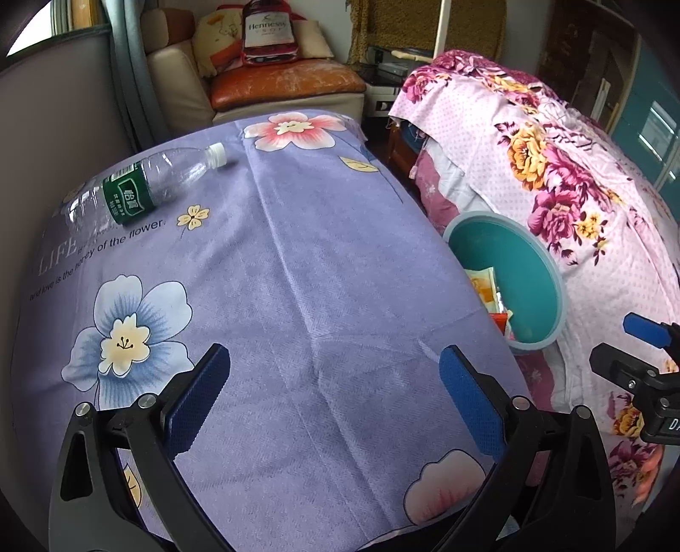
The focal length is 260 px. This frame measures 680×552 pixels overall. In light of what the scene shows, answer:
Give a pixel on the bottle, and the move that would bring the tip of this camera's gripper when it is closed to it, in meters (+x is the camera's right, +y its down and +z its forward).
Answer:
(140, 191), offset (-0.217, -0.131, 0.096)

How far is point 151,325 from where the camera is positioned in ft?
0.621

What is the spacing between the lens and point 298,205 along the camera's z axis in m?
0.269

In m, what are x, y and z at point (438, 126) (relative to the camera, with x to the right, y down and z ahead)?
(0.258, -0.365, 0.521)

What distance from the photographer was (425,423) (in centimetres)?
15.9

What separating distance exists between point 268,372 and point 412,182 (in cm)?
74.2

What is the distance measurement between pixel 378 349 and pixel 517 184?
0.436 m

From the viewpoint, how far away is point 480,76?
1.577 ft

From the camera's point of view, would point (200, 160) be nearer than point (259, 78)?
Yes

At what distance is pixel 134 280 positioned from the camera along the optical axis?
0.694 feet

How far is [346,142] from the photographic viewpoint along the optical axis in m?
0.342

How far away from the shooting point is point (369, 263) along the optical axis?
0.765 feet

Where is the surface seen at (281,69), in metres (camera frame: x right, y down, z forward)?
(-0.225, -0.912, 0.863)

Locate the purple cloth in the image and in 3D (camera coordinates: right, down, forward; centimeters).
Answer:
(297, 297), at (-2.9, 1.7, 21.2)

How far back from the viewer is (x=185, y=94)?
2.154 ft

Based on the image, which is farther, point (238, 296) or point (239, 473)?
point (238, 296)

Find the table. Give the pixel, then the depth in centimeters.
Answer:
[319,276], 22.4 centimeters

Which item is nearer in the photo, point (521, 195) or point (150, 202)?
point (150, 202)

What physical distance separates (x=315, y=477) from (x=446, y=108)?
0.695 m

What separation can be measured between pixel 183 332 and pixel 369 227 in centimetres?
20.1
